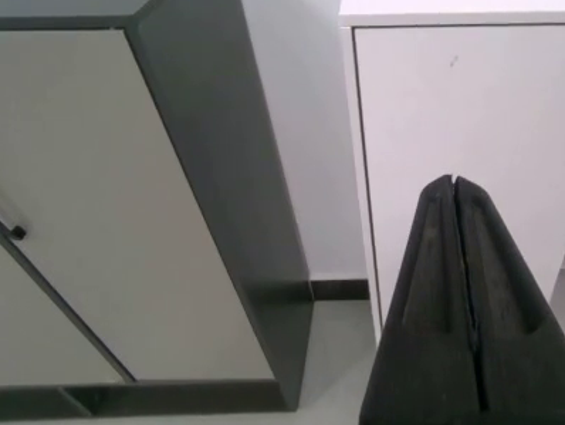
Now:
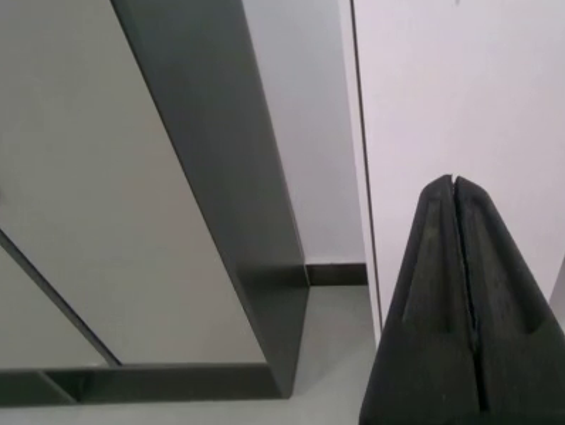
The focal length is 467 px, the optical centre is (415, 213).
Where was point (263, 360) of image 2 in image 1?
[270, 375]
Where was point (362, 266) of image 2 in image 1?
[364, 282]
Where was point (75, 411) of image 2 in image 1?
[92, 424]
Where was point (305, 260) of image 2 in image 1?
[310, 276]
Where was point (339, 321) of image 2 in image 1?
[343, 336]
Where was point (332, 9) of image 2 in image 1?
[337, 47]
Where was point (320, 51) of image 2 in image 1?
[324, 85]
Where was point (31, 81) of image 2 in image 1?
[64, 134]
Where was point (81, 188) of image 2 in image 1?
[105, 224]
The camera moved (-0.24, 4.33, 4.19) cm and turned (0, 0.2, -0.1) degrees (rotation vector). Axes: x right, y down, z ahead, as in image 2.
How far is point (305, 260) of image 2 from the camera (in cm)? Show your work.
Same point in image 1: (310, 276)
Lens distortion: small
Corrected for the turn = (310, 276) rotated by (0, -0.2, 0.1) degrees = (308, 276)
Parallax in y = 276 - 260 = 16 px
Pixels from centre = 276 - 213 = 63 px
Depth = (focal length * move down - pixels from centre * move ahead) / parallax = (467 * 4.33 - 63 * 4.19) / 16 = (2022.11 - 263.97) / 16 = 1758.14 / 16 = 109.9 cm
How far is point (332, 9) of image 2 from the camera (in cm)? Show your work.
Same point in image 1: (337, 47)
Lens distortion: small
Corrected for the turn = (337, 47) rotated by (0, -0.2, 0.1) degrees = (336, 47)
Parallax in y = 47 - 9 = 38 px
Pixels from centre = 47 - 213 = -166 px
Depth = (focal length * move down - pixels from centre * move ahead) / parallax = (467 * 4.33 - (-166) * 4.19) / 38 = (2022.11 - (-695.54)) / 38 = 2717.65 / 38 = 71.5 cm
